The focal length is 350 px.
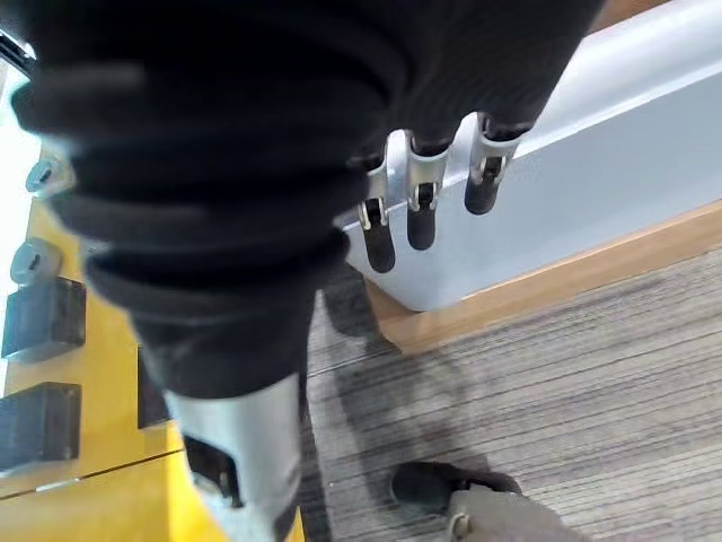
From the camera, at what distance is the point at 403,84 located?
7.4 centimetres

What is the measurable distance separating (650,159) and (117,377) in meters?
0.519

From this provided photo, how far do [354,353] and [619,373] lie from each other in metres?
0.397

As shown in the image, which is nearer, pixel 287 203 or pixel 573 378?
pixel 287 203

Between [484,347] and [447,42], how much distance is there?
1.869 ft

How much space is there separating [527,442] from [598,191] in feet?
1.505

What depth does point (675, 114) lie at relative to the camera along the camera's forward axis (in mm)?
137

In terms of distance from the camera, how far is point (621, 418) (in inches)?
20.14

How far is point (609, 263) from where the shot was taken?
46.9 centimetres

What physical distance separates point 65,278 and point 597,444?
76.7 cm

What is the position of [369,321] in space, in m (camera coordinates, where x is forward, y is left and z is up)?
(0.622, -0.044, -0.055)

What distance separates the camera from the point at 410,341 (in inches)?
21.44

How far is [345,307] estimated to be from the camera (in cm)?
63.1

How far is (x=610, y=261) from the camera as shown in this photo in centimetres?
46.5

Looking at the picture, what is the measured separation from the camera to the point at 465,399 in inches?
22.17

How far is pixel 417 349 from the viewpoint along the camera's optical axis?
589mm

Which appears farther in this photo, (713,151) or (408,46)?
(713,151)

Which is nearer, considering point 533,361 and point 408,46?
point 408,46

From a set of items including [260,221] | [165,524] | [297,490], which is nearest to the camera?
[260,221]

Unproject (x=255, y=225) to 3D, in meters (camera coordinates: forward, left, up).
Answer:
(0.063, 0.016, 0.012)

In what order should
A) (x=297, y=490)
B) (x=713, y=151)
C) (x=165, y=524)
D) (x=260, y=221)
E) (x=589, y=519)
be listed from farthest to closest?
1. (x=589, y=519)
2. (x=165, y=524)
3. (x=713, y=151)
4. (x=297, y=490)
5. (x=260, y=221)

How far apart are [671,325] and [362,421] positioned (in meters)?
0.486

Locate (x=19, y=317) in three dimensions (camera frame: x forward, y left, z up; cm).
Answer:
(44.8, 40.9, -3.5)
